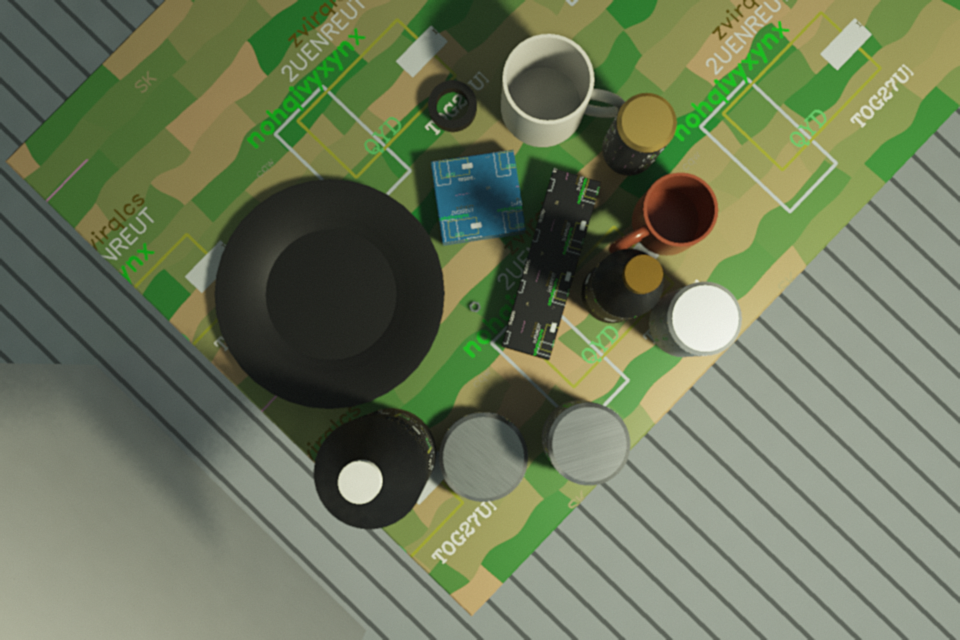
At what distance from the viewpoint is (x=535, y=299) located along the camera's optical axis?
1129 mm

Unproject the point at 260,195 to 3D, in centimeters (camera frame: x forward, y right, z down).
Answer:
(117.2, -21.7, -12.3)

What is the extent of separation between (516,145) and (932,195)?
1.197 metres

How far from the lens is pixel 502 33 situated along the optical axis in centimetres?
117.9

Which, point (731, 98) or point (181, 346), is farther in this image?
point (181, 346)

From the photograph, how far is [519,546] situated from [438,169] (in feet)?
1.231

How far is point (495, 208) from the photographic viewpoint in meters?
1.140

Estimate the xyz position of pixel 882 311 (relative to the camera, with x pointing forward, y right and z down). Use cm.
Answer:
(208.5, 70.9, -1.5)

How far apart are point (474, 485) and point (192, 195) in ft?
1.309

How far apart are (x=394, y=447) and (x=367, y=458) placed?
0.034 m

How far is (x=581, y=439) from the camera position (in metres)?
1.052

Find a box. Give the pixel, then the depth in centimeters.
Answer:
(551, 264), 113.1 centimeters

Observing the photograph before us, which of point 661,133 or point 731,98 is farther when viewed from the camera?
point 731,98

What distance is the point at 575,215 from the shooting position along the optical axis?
113.3 centimetres

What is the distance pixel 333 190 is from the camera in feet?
3.803

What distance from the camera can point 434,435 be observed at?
1162mm

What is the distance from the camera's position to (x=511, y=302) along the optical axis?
3.830ft

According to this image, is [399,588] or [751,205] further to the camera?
[399,588]
